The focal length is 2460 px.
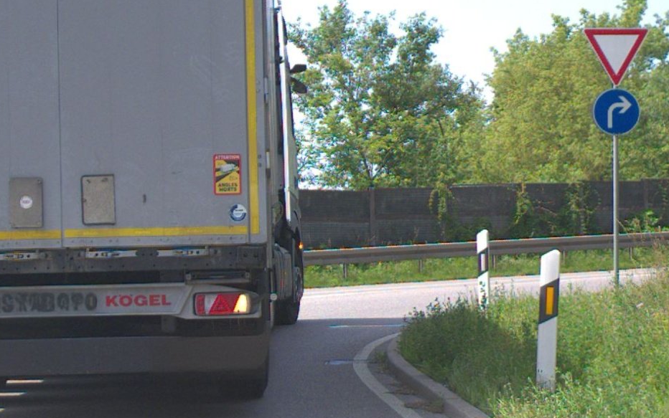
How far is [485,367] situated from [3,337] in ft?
12.2

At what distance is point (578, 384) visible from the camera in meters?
16.4

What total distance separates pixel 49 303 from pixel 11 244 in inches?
18.8

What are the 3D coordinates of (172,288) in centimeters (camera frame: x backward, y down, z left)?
(-1827, 59, 121)

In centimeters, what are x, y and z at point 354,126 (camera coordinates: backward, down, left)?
(-5443, -181, -44)

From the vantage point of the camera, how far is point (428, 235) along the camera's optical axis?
54046 mm

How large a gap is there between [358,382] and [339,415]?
303cm

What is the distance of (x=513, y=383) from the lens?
55.2 feet

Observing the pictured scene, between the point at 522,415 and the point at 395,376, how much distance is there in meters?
5.03

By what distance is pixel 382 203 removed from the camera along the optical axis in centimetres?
5320

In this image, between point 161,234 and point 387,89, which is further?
point 387,89

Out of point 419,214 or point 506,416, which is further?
point 419,214

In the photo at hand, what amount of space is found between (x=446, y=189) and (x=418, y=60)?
22.5ft

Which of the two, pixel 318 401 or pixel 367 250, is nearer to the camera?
pixel 318 401

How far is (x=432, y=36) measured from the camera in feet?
198

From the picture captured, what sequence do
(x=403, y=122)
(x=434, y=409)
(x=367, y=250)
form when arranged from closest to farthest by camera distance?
1. (x=434, y=409)
2. (x=367, y=250)
3. (x=403, y=122)

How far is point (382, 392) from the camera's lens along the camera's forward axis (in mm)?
18256

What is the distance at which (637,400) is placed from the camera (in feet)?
45.7

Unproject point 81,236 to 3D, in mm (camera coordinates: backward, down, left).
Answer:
(-14747, 169, 1520)

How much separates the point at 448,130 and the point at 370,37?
189 inches

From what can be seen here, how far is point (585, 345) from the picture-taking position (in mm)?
17830

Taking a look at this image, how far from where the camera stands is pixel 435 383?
17979 millimetres

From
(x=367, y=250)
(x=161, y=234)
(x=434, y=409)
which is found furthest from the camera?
(x=367, y=250)
